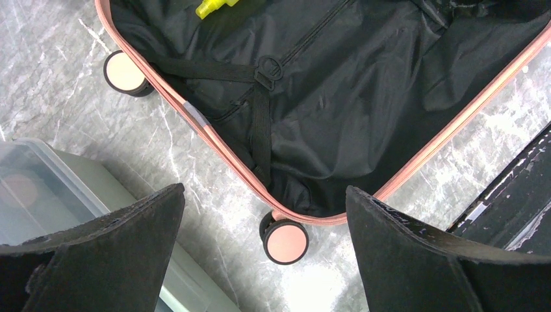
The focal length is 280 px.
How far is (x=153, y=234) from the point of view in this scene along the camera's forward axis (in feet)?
0.369

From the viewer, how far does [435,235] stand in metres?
0.084

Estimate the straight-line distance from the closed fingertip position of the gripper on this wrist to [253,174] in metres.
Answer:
0.142

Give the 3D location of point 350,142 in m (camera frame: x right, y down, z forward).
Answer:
(0.097, -0.019, 0.359)

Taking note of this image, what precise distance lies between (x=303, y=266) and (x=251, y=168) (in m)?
0.170

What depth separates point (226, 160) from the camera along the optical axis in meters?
0.271

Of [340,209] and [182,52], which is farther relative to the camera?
[182,52]

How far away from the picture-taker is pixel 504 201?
1.226 feet

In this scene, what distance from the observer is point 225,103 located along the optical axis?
381mm

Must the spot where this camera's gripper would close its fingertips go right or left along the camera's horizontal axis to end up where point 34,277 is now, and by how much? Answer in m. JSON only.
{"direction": "left", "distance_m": 0.044}

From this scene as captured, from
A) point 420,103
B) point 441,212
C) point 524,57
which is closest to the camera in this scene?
point 524,57

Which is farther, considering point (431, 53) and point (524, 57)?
point (431, 53)

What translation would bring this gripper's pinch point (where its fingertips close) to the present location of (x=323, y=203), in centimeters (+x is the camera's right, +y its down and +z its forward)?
(5.9, 3.3, 15.6)

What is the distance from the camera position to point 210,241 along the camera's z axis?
381 millimetres

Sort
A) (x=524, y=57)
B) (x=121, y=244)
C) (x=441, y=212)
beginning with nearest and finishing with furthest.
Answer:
(x=121, y=244) → (x=524, y=57) → (x=441, y=212)

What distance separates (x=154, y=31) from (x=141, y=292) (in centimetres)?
34.3

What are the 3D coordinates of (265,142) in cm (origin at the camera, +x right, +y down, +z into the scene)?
(-1.2, -2.0, 35.5)

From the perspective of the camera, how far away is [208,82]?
381 millimetres

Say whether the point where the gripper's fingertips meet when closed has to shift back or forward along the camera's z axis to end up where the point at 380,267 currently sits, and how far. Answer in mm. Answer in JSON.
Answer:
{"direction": "back", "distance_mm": 49}

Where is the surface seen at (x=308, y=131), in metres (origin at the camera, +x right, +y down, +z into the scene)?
(0.045, -0.034, 0.368)

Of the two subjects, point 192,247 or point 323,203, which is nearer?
point 323,203

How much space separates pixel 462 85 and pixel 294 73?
0.669ft

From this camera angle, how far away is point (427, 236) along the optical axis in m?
0.082

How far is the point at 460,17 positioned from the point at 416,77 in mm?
92

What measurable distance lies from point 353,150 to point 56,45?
45.5 cm

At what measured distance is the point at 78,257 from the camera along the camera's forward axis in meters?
0.070
